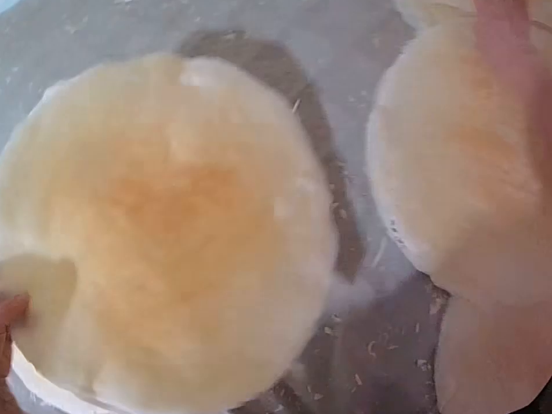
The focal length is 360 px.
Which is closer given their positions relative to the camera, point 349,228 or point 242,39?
point 349,228

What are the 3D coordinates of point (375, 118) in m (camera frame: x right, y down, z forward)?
(0.121, -0.105, 0.409)

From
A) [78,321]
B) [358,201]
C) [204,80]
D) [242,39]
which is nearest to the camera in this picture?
[78,321]

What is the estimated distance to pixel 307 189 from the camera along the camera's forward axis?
37.2 centimetres

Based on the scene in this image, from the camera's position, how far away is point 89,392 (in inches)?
9.87

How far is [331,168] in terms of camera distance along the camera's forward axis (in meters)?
0.42

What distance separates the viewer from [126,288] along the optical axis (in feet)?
0.97

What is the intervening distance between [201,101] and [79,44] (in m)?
0.37

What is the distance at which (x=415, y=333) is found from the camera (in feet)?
1.25

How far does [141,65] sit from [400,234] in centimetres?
35.1

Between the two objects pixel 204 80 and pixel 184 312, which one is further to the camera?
pixel 204 80

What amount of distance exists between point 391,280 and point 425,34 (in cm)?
31.2

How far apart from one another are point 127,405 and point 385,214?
0.33 metres

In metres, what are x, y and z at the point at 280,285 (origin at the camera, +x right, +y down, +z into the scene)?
(0.005, 0.075, 0.334)

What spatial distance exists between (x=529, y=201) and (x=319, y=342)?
306 millimetres

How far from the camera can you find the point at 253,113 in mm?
377

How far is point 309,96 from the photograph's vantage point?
43.5 cm

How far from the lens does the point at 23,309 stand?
10.34 inches

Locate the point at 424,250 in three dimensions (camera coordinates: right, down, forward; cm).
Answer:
(17.3, 4.9, 38.4)

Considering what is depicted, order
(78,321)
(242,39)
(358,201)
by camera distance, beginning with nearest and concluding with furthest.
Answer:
(78,321) < (358,201) < (242,39)

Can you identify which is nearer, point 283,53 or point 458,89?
point 458,89

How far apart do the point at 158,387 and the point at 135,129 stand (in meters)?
0.25

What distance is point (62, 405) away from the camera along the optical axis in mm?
439
